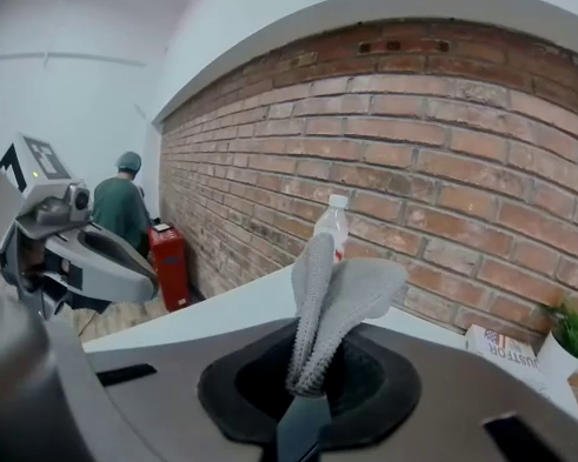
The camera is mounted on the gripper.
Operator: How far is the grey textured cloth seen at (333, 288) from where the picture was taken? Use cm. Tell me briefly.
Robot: Approximately 10.5 cm.
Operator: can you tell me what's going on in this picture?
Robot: a gripper seems to be holding a grey cloth above a table, with a bottle behind it, a brick wall, and a person in green standing in the background by some robotic equipment.
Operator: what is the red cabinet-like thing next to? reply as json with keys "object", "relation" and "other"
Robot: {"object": "red cabinet-like thing", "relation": "next to", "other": "person in green"}
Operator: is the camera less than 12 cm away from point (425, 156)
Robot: no
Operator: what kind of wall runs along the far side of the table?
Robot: a reddish brick wall
